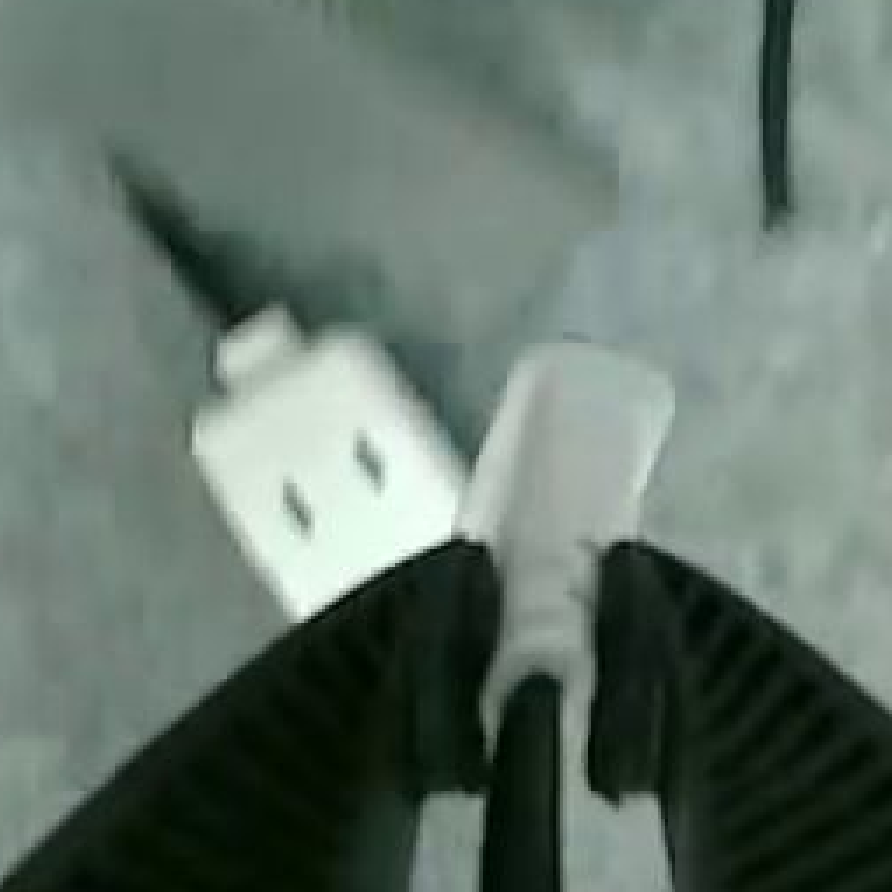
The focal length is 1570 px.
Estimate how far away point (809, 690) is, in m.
0.11
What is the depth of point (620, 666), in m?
0.12
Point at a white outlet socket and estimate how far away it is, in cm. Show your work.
Pixel: (316, 470)
Opposite edges: (215, 502), (416, 389)
Apparent size = sqrt((416 - 215)**2 + (502 - 389)**2) = 231 px
Physical size ~ 3.2 cm
Depth = focal length * physical size / apparent size = 1570 * 3.2 / 231 = 21.7 cm
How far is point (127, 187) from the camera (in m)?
0.24
